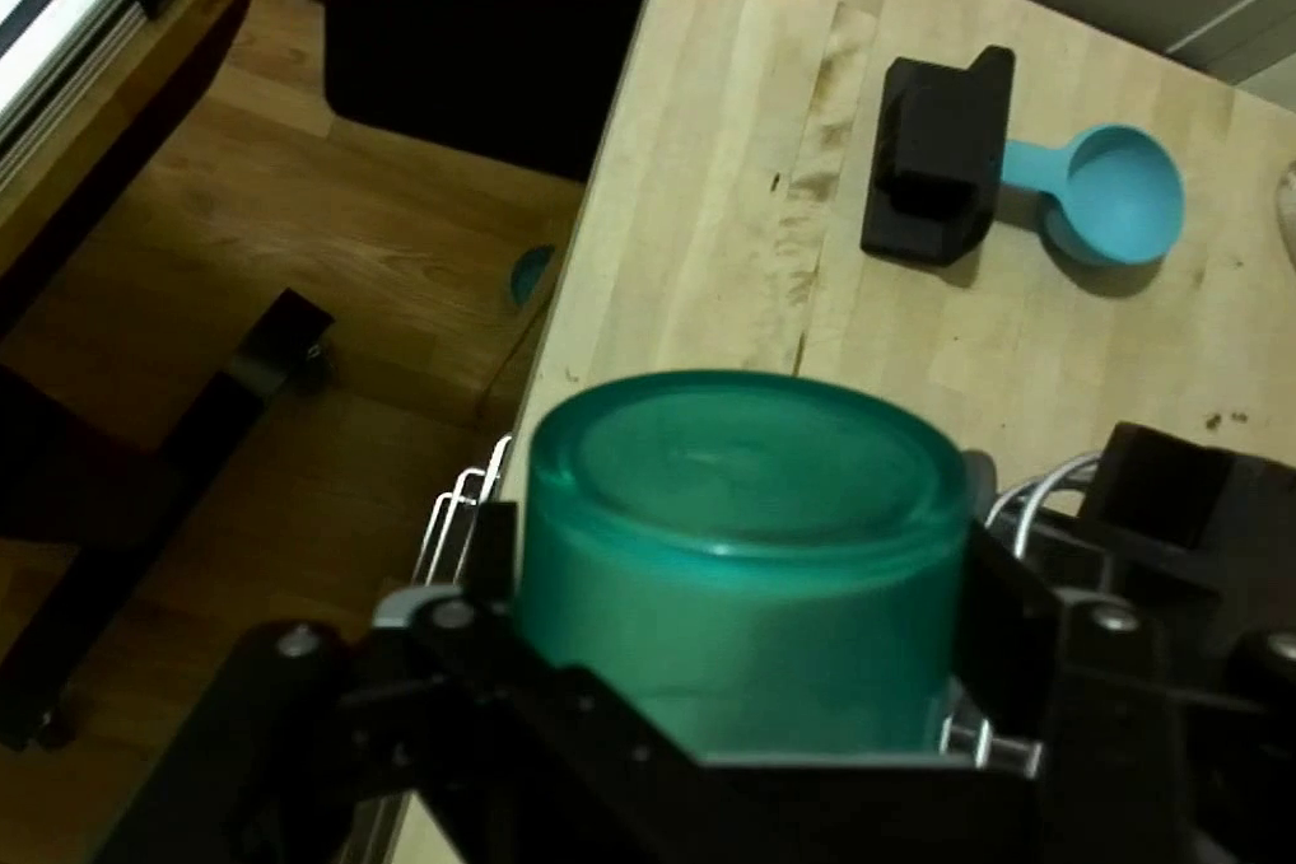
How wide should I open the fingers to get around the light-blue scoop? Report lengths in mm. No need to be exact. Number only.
76
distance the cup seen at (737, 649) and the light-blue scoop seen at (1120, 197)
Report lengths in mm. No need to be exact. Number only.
461
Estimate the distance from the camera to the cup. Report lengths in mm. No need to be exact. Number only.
132
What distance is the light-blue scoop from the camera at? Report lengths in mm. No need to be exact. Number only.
474
